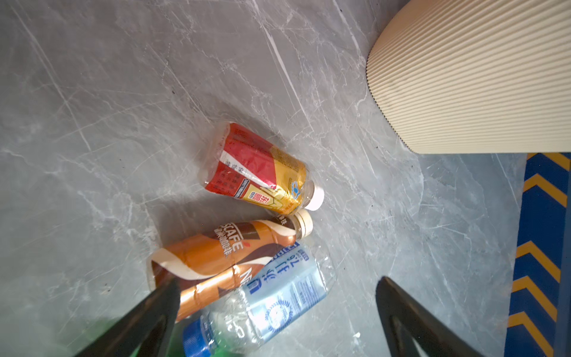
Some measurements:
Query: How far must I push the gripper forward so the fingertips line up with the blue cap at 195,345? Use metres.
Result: 0.037 metres
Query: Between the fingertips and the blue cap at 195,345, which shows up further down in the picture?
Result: the blue cap at 195,345
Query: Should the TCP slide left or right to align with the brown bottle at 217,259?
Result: left
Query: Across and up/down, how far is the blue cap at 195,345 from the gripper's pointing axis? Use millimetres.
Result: left 73 millimetres and down 121 millimetres
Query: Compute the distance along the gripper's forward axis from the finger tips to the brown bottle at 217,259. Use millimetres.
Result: 61 millimetres
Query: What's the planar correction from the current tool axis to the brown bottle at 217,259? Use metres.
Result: left 0.050 metres and down 0.048 metres
